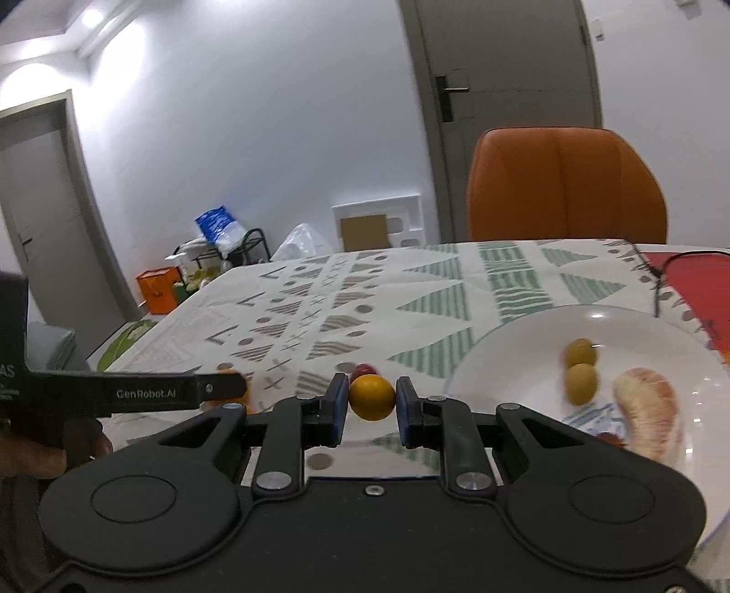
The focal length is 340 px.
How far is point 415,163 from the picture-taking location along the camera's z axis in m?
1.58

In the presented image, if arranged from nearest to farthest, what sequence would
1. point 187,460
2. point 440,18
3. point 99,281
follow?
point 187,460
point 440,18
point 99,281

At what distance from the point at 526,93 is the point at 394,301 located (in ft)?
4.88

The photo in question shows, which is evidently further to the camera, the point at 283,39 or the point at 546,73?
the point at 283,39

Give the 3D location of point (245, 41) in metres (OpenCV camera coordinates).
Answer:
(-0.713, -1.429, 1.365)

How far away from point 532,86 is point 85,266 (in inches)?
125.43

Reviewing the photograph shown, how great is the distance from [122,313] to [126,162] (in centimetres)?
124.4

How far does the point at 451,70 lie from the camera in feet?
4.25

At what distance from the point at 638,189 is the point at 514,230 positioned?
32.5 centimetres

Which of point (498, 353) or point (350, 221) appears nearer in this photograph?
point (498, 353)

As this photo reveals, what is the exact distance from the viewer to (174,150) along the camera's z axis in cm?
177.7

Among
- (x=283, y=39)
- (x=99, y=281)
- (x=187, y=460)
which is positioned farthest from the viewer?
(x=99, y=281)

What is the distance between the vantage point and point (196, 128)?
5.516ft

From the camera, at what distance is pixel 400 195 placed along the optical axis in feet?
5.49

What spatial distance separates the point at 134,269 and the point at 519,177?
9.428ft

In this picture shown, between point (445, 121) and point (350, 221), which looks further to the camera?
point (350, 221)

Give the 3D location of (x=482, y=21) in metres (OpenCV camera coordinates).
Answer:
(0.499, -1.303, 1.127)

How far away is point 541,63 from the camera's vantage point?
1165 millimetres

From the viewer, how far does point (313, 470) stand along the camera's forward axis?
0.676ft

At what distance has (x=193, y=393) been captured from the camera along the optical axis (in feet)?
0.57

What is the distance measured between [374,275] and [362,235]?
1.36 meters

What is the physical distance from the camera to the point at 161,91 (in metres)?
1.57

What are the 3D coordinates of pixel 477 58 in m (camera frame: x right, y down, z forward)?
(0.478, -1.126, 1.235)
